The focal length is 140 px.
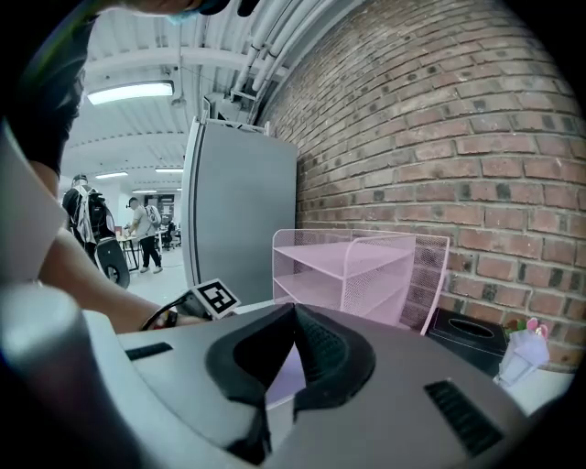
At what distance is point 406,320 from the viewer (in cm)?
31.6

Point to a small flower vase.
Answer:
(523, 353)

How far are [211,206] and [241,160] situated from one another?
0.247 m

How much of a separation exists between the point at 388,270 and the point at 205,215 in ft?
2.079

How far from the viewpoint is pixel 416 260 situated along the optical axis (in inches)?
12.30

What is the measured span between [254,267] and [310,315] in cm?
61.0

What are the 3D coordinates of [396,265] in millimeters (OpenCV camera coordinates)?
(207, 66, 242)

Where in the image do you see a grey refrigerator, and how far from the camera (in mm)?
(233, 220), 580 mm

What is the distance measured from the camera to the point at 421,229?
303mm

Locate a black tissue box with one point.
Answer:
(471, 330)

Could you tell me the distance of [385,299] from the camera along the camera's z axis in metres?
0.232

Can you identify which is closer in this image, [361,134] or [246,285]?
[361,134]

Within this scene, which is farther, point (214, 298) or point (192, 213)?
point (192, 213)

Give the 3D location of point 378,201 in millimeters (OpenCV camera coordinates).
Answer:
(277, -107, 415)

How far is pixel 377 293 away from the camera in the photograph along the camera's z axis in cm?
20.6

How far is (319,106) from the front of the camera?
2.039 feet

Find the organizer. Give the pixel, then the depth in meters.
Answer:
(348, 270), 0.150 meters

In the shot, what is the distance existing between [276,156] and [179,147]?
11.681ft

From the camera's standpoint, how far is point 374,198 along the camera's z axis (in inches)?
16.91

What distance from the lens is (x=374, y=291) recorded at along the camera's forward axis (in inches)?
7.81

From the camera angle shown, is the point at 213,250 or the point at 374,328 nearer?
the point at 374,328
